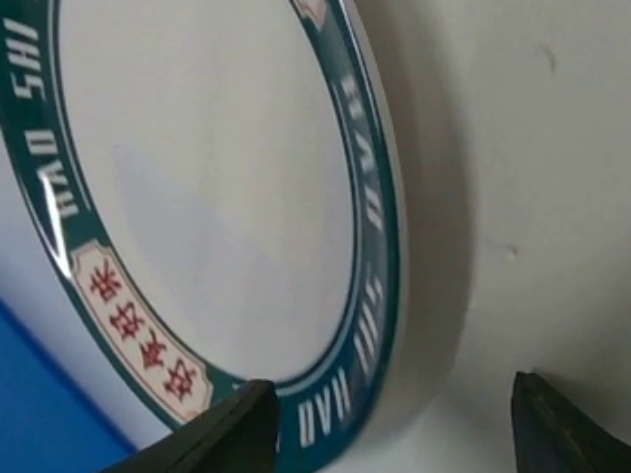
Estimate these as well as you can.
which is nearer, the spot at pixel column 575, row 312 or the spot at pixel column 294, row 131 spot at pixel column 575, row 312
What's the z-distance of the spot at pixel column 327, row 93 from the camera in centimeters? 16.7
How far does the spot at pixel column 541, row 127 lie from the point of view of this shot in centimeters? 12.7
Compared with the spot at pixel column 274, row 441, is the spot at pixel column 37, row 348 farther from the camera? yes
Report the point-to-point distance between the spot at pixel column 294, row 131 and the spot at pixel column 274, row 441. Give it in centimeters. 7.5
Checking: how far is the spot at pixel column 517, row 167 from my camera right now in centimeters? 13.3
